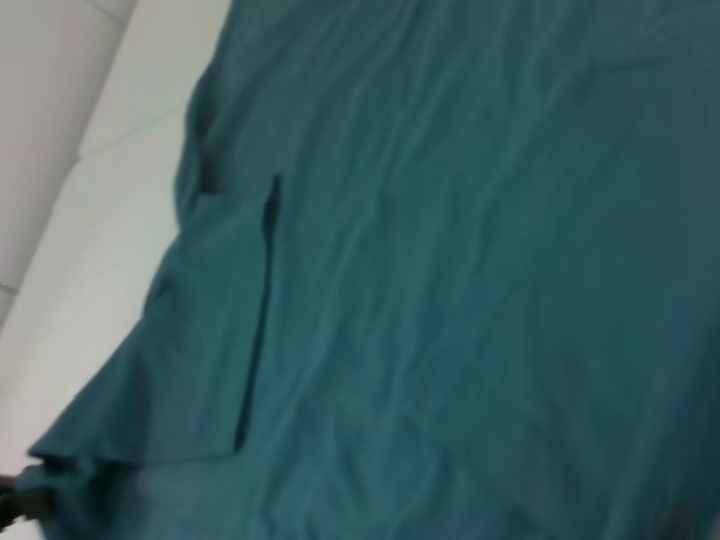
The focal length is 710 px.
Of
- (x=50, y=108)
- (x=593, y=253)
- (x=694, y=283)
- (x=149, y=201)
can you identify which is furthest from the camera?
(x=50, y=108)

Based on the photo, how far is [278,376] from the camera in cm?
38.0

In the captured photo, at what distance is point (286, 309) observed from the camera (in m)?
0.402

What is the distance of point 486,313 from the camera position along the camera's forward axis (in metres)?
0.295

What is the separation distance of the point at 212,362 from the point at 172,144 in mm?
293

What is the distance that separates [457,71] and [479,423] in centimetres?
19.7

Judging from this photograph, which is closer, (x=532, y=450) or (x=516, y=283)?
(x=532, y=450)

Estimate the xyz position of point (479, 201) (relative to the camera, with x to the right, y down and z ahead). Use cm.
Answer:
(5.5, -3.2, 32.7)

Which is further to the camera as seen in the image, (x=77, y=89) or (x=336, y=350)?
(x=77, y=89)

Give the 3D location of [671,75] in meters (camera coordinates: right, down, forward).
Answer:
(0.121, -0.076, 0.277)

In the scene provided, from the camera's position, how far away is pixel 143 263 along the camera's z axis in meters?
0.594

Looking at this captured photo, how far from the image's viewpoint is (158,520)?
1.334 ft

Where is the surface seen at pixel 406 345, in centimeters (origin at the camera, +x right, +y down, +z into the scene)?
(2.1, 3.4, 32.0)

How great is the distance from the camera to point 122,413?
0.456 m

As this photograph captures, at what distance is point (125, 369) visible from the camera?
470mm

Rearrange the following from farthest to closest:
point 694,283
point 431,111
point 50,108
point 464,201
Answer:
point 50,108
point 431,111
point 464,201
point 694,283

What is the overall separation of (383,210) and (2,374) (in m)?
0.561

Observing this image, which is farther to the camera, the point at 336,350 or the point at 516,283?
the point at 336,350

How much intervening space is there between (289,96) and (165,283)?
0.528ft

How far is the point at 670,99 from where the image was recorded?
0.273 m

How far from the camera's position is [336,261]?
0.390 metres

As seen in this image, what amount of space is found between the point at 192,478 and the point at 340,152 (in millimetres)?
208
